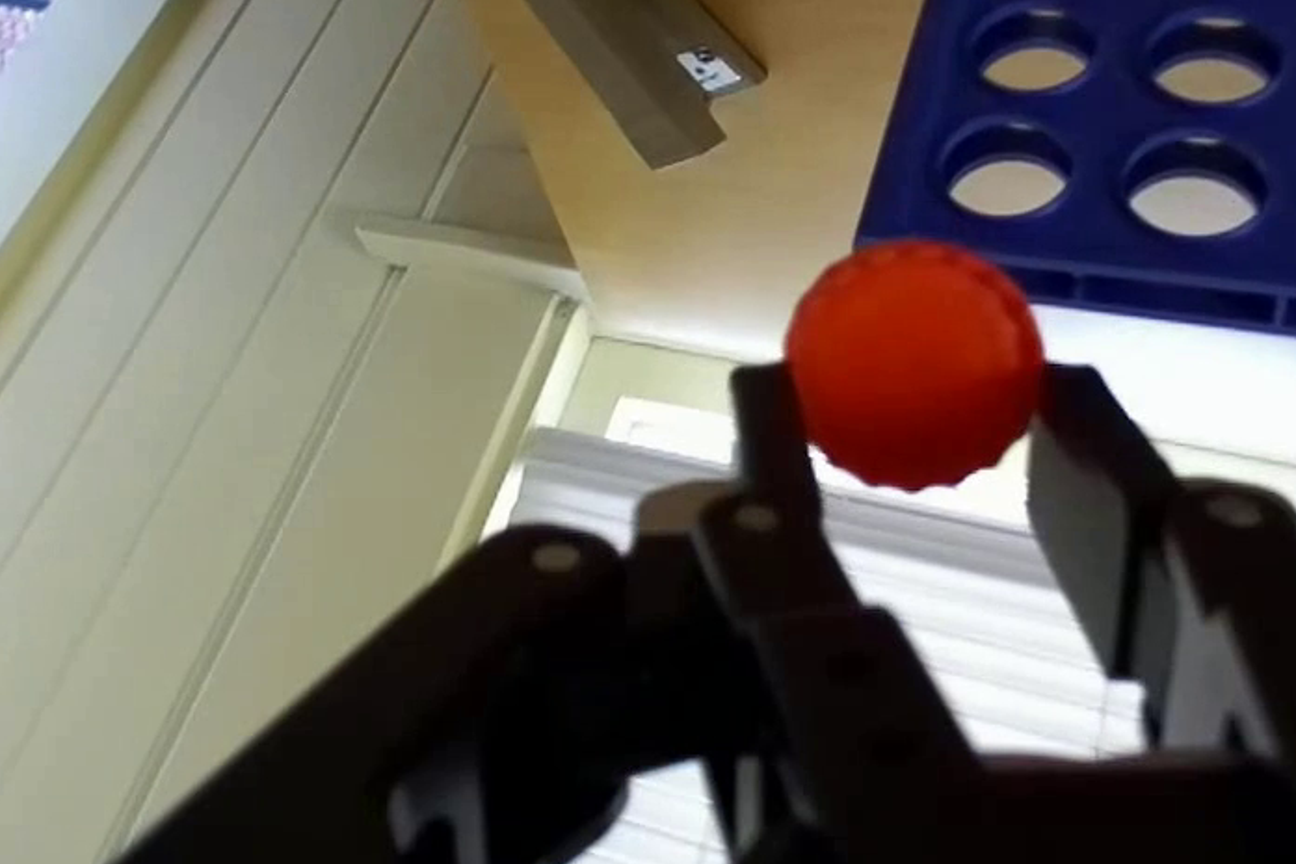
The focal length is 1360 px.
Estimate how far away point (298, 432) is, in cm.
88.9
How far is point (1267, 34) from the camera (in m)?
0.273
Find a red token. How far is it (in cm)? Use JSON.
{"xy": [913, 342], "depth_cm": 16.0}
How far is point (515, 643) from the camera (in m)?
0.107
